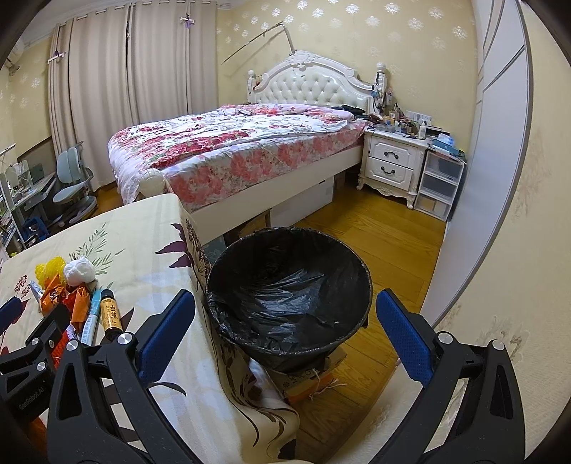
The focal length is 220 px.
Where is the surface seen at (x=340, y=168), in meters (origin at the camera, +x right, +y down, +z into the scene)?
(0.404, -0.461, 1.572)

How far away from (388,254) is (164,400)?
1285mm

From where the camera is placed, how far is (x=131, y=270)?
26.0cm

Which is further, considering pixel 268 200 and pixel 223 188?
pixel 268 200

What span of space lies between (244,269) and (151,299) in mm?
225

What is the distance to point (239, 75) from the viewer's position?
2.67 meters

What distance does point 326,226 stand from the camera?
4.729 feet

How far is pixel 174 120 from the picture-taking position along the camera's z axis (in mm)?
1908

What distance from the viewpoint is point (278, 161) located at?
1.05m

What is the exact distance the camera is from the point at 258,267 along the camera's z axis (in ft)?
1.51

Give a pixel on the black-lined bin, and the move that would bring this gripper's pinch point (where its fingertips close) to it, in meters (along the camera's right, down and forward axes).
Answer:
[289, 286], offset (0.006, 0.079, 0.316)

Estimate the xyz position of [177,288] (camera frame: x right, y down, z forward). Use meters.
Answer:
(-0.137, 0.073, 0.248)

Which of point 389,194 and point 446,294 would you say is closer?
point 446,294

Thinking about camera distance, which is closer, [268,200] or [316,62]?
[268,200]

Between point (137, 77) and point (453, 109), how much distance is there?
3.49m

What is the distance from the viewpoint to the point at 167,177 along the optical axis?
0.67 m

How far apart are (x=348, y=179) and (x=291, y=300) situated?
1777 mm

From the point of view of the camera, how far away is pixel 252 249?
446 mm
